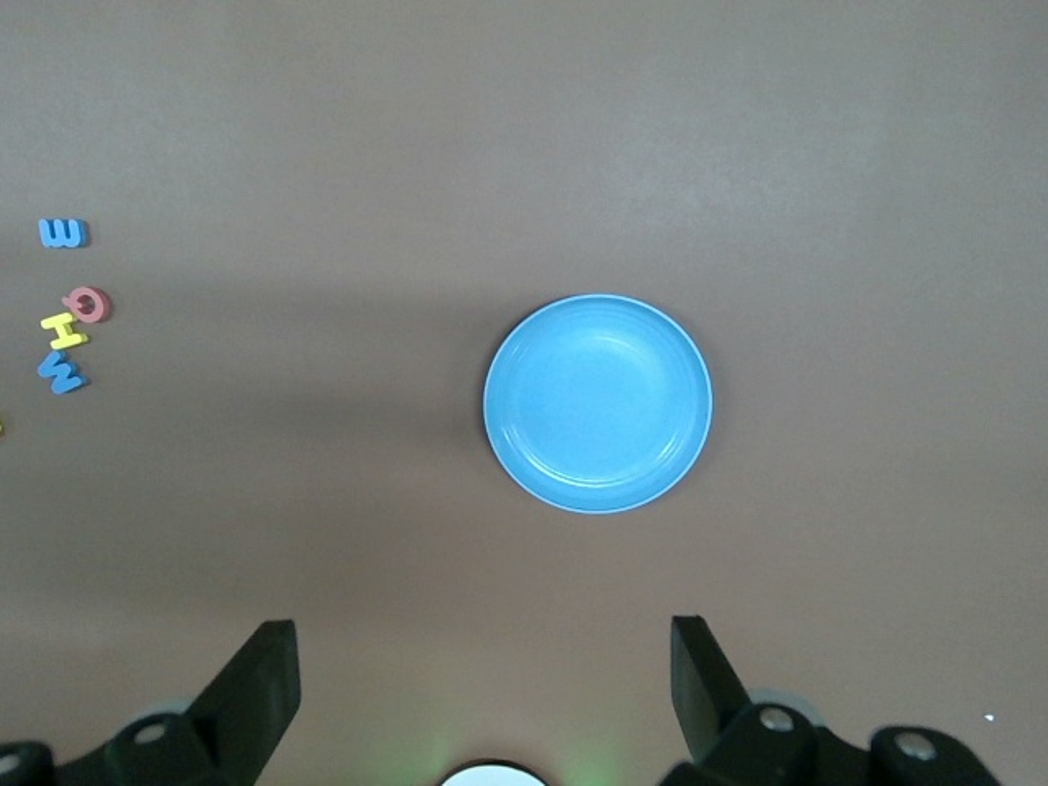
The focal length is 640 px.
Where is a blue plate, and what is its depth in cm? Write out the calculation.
Location: (598, 393)
Edge pixels: (483, 404), (711, 404)
Apparent span = 711 - 483 = 228 px
Real span ≈ 19.6 cm
Distance = focal length · real span / apparent span = 640 · 19.6 / 228 = 55.0 cm
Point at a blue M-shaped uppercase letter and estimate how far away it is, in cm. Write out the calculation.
Location: (59, 233)
Edge pixels: (40, 232), (87, 232)
Apparent span = 87 - 40 = 47 px
Real span ≈ 4.4 cm
Distance = focal length · real span / apparent span = 640 · 4.4 / 47 = 59.9 cm
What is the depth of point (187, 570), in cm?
64.5
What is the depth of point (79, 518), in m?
0.639
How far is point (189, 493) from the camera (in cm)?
62.3
